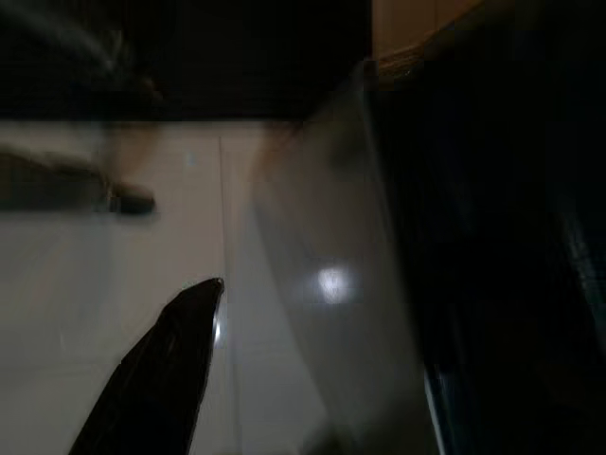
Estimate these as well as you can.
**Estimate how far from the lens the point at 141,156 is. Use inches. Answer in a sentence.**
Relative to the camera, the point at 141,156 sits at a depth of 36.1 inches.

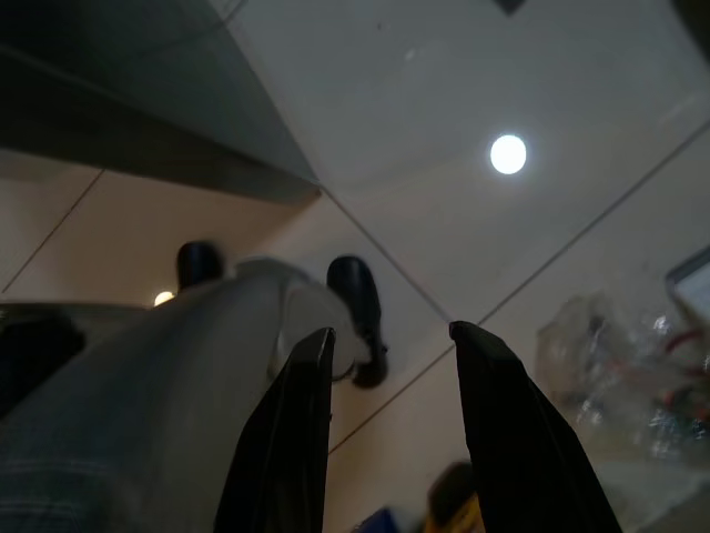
**Estimate how far from the lens the point at 259,31 is. Use inches. Answer in a sentence.**
Relative to the camera, the point at 259,31 sits at a depth of 25.1 inches.

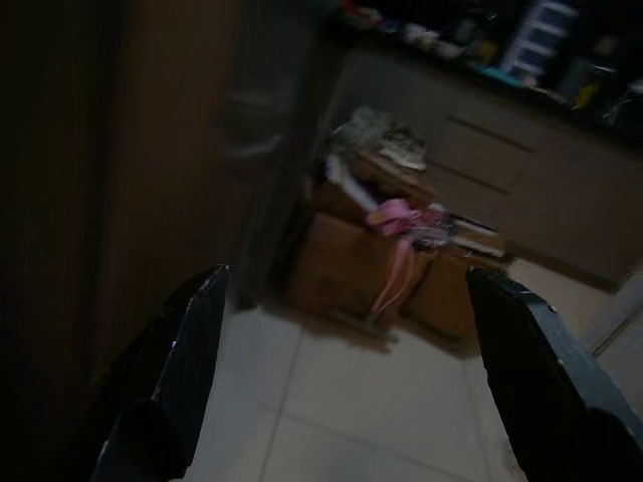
**Estimate how far from the lens the point at 331,189 is. Use inches. Answer in a sentence.**
Relative to the camera, the point at 331,189 sits at a depth of 41.3 inches.

